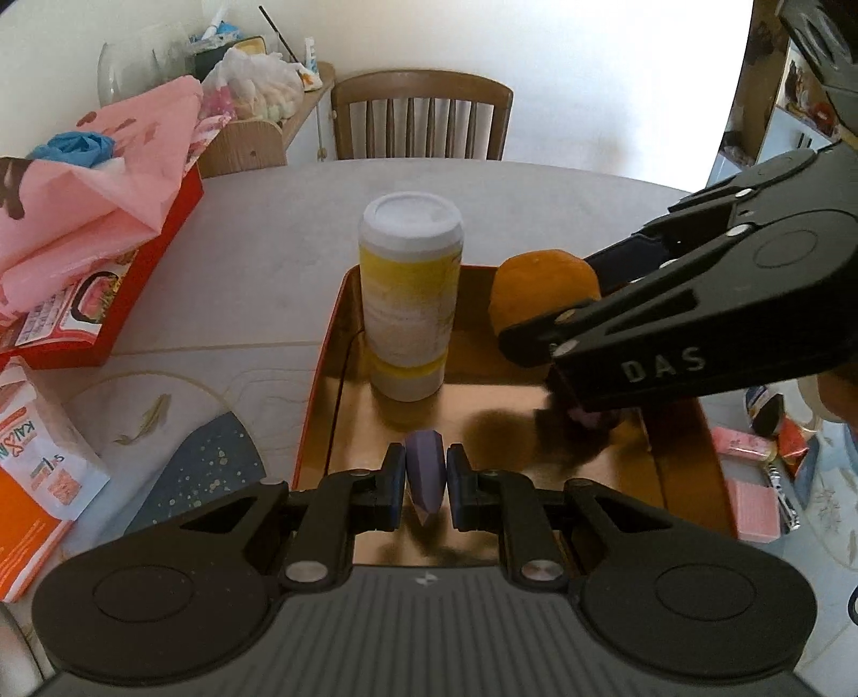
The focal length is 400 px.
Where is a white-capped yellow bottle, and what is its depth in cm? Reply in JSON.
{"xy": [409, 231], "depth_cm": 15.1}
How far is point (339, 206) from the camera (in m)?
0.382
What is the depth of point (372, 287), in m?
0.168
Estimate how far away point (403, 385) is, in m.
0.212
